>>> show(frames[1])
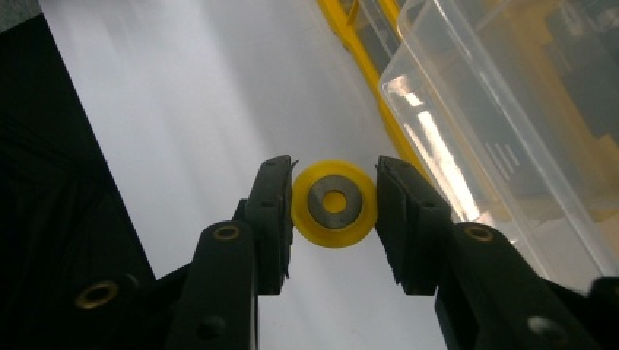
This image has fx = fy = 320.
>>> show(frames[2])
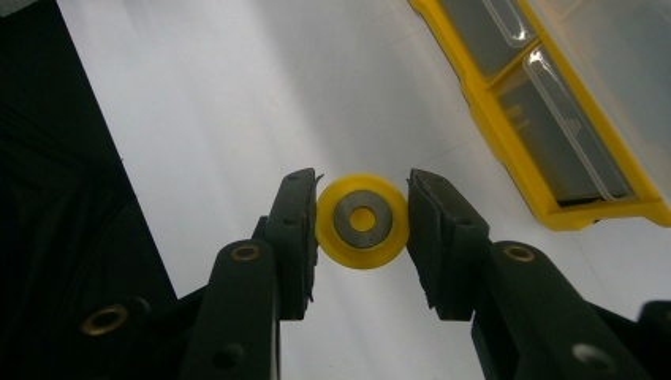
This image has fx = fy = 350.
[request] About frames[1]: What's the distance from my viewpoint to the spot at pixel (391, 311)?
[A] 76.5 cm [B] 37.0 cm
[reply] B
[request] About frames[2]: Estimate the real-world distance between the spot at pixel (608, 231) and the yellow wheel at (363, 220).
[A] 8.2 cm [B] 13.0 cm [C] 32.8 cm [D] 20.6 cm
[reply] C
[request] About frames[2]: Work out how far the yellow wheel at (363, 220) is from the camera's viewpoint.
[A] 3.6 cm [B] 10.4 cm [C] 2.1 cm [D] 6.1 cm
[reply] B
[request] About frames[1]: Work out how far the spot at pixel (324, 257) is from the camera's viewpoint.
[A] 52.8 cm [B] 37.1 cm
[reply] B
